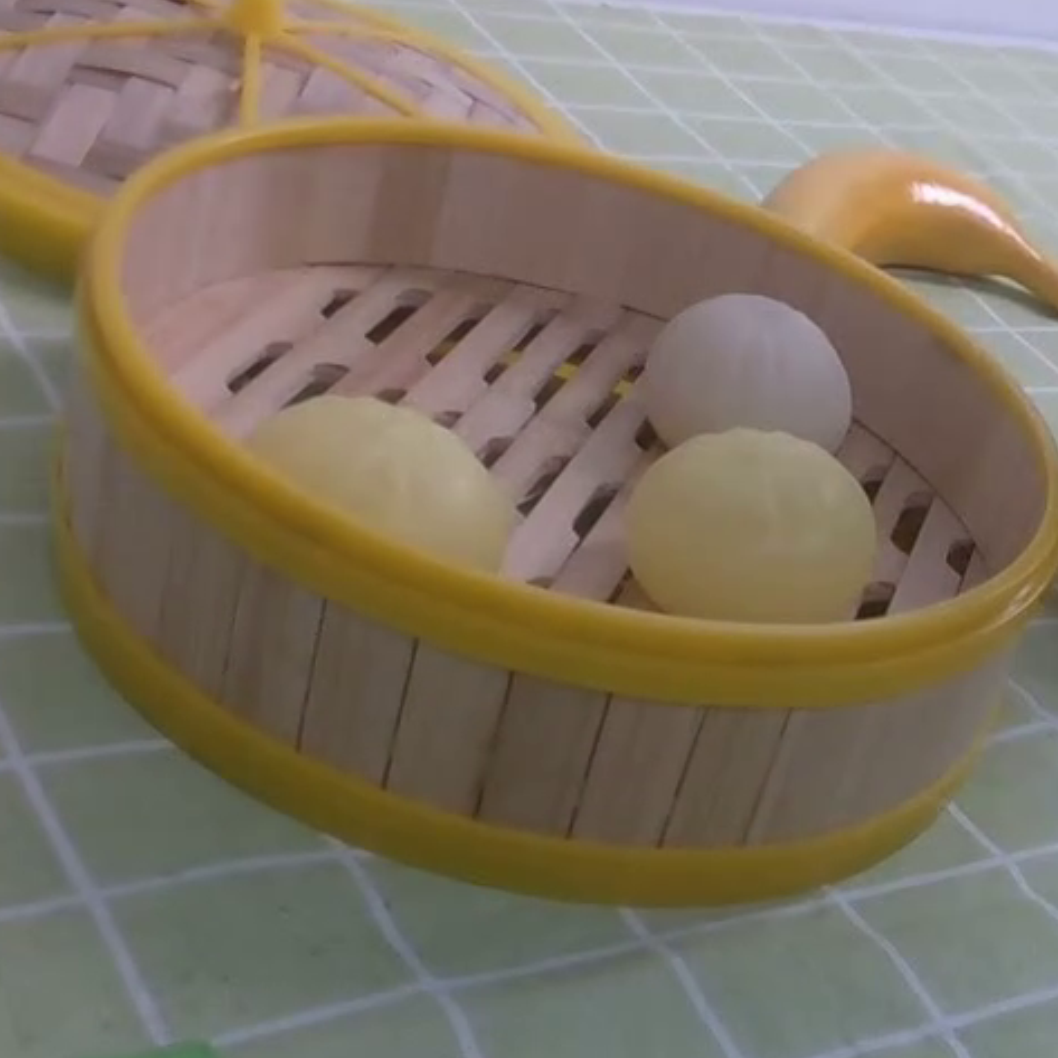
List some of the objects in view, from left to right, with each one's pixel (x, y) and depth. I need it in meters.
white egg: [408, 477]; 0.394 m
white egg: [739, 361]; 0.481 m
white egg: [739, 524]; 0.429 m

